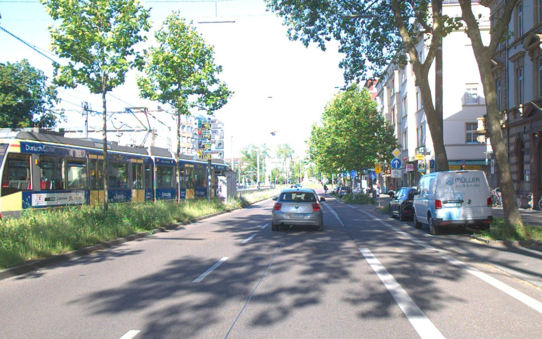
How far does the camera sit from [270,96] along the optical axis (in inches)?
1911

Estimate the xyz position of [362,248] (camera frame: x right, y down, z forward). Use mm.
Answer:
(2237, 1854, 14331)

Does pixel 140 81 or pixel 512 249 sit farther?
pixel 140 81

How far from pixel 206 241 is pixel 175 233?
9.41 ft

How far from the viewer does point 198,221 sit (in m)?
23.7

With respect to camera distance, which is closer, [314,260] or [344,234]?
[314,260]

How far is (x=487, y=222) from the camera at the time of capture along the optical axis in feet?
60.0

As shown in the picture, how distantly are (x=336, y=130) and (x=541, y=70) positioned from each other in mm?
25508

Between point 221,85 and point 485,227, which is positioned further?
point 221,85

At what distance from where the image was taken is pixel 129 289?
8665 millimetres

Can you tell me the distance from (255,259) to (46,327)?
6.21 metres

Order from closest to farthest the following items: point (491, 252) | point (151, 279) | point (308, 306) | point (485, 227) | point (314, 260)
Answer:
1. point (308, 306)
2. point (151, 279)
3. point (314, 260)
4. point (491, 252)
5. point (485, 227)

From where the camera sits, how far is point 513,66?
115 ft

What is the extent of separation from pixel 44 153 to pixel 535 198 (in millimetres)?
24639

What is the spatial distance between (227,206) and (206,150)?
145 inches

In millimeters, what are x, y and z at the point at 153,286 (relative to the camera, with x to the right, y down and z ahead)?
(-1767, 1679, 8915)

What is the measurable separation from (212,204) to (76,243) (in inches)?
717

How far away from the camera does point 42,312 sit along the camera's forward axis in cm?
719

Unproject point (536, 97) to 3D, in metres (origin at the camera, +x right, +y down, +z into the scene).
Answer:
(14.36, -3.71, 31.13)

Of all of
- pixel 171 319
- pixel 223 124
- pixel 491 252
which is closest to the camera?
pixel 171 319

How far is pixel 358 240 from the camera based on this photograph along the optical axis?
53.4 feet

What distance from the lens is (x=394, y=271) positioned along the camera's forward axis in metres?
10.4

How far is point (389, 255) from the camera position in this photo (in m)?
13.1
